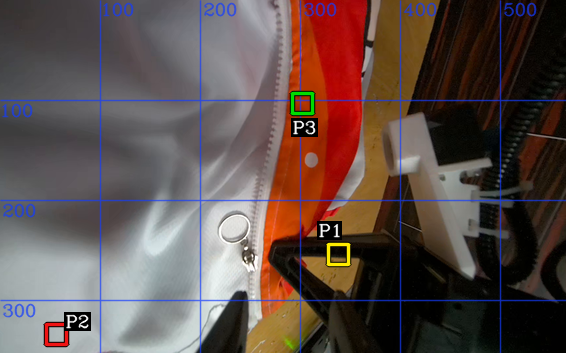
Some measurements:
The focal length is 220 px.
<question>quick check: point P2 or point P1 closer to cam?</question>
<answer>point P2</answer>
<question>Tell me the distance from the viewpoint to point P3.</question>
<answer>143 millimetres</answer>
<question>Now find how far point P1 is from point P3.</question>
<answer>94 millimetres</answer>
